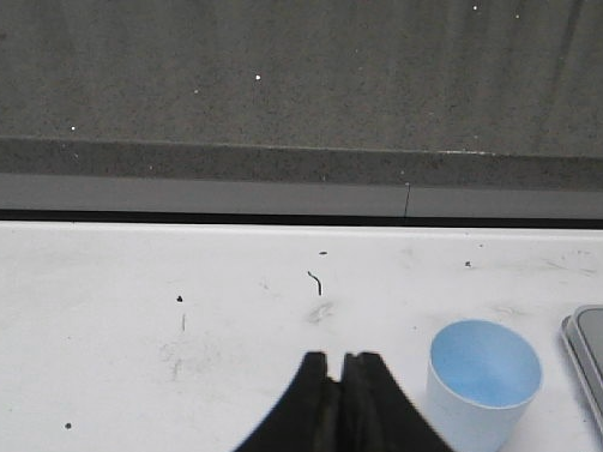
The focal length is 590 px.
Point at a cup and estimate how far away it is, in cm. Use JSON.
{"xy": [484, 372], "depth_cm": 44.3}
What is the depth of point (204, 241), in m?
0.60
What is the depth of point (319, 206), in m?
0.62
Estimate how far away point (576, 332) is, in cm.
48.0
